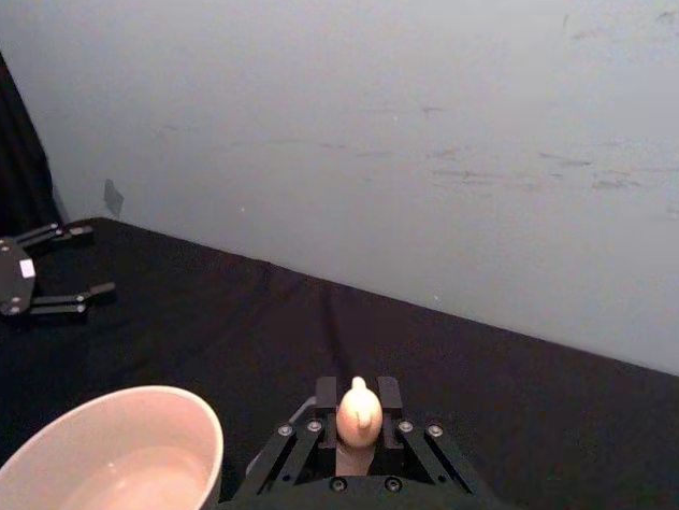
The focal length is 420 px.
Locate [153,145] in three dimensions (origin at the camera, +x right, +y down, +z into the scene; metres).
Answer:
(-0.287, -0.168, 0.647)

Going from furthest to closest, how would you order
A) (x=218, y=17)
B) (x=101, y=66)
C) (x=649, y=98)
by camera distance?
1. (x=101, y=66)
2. (x=218, y=17)
3. (x=649, y=98)

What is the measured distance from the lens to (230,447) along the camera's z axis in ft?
1.103

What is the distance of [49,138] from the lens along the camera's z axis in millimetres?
809

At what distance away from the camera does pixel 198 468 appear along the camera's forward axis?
293mm

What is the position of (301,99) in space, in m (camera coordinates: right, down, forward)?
(-0.042, -0.173, 0.470)

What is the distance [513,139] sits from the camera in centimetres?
37.2

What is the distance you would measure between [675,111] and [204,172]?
533 millimetres

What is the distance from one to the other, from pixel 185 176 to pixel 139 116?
11.5cm

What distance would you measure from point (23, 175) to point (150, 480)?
0.795 metres

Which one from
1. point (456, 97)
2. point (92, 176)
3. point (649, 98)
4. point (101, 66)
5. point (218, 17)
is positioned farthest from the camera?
point (92, 176)

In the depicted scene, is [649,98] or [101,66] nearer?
[649,98]

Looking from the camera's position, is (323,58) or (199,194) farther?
(199,194)

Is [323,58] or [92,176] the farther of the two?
[92,176]

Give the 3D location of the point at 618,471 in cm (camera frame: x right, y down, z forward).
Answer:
(19.9, 15.5, 30.0)

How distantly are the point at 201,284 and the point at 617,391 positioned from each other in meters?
0.475

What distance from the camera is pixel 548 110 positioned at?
13.69 inches

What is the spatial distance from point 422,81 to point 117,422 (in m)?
0.377

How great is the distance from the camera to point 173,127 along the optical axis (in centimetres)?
60.5

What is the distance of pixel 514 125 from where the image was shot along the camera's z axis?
1.204ft

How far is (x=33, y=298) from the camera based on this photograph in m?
0.323

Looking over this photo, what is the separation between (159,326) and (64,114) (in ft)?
1.660

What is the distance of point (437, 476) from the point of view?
0.115 meters
